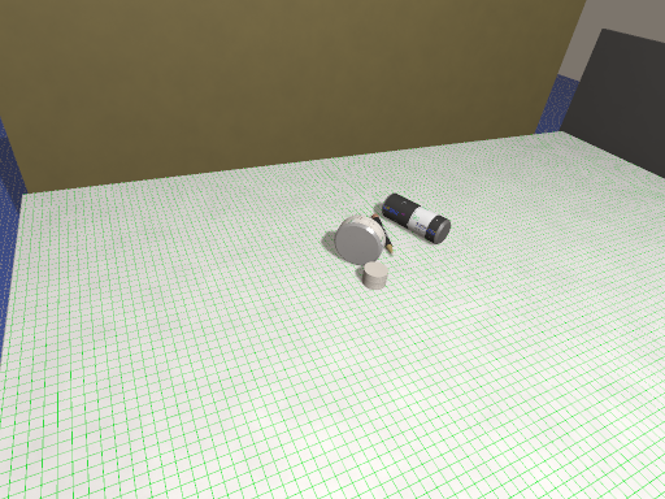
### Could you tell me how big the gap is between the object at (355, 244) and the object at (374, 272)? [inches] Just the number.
0.3

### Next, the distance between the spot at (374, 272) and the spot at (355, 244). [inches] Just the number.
2.4

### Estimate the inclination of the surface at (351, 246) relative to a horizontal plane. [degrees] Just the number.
90

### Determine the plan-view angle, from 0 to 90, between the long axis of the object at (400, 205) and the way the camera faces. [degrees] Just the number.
51

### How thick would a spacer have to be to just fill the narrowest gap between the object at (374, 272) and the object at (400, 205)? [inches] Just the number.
5.6

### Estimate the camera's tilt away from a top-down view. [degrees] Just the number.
54

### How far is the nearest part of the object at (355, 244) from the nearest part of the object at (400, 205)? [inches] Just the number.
4.3

